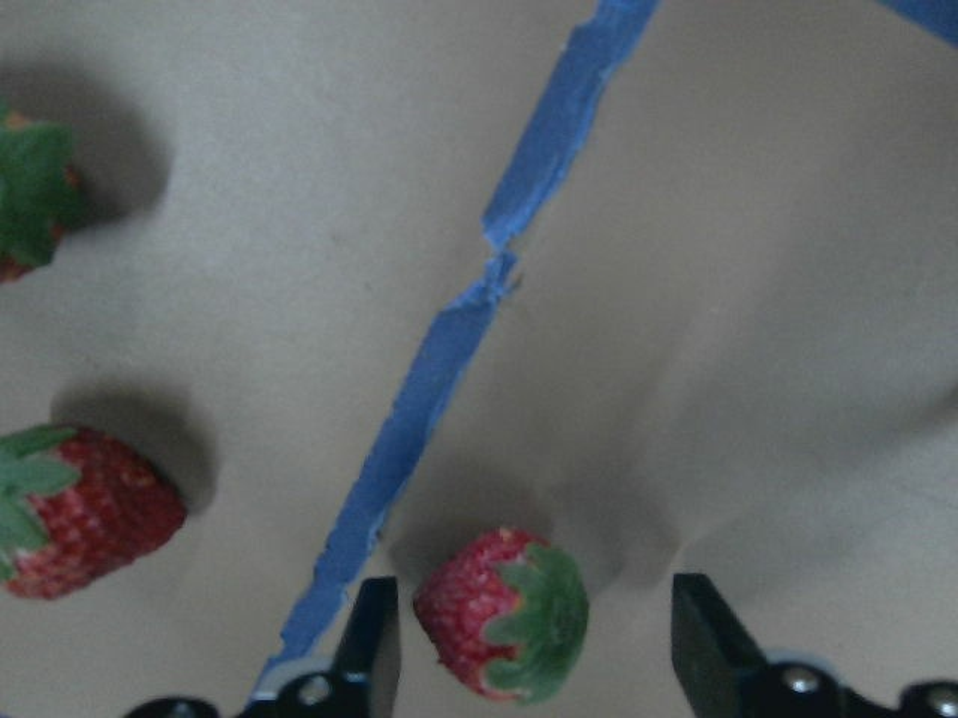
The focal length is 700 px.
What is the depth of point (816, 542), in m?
0.15
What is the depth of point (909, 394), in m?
0.13
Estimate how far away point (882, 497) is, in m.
0.14
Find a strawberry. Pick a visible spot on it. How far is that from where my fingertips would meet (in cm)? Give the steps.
Where the fingertips would meet: pixel (534, 611), depth ≈ 16.0 cm
Strawberry: pixel (503, 612), depth ≈ 12.5 cm
Ahead = object depth − fingertip depth = 12.5 − 16.0 = -3.5 cm
Right of the fingertips ≈ -0.8 cm
Down from the fingertips ≈ -1.3 cm
Distance = √(ahead² + right² + down²) = √((-3.5)² + (-0.8)² + (-1.3)²) = 3.8 cm
